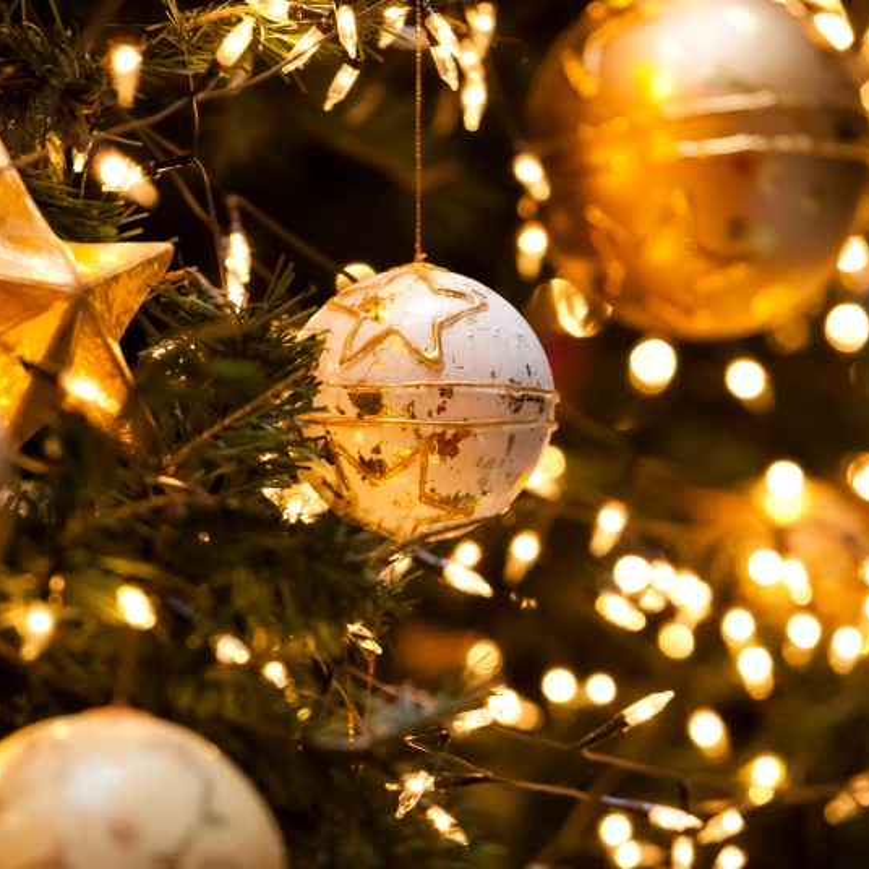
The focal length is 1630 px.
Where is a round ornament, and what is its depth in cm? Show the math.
Pixel: (425, 402)
Edge pixels: (422, 532), (430, 266)
Apparent span = sqrt((430 - 422)^2 + (532 - 266)^2) = 266 px
Physical span ≈ 8.1 cm
Distance = focal length * physical span / apparent span = 1630 * 8.1 / 266 = 49.6 cm
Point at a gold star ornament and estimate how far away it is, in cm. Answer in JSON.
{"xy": [47, 310], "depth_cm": 42.9}
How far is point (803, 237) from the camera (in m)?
0.630
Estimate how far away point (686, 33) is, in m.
0.612
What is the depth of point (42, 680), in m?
0.421
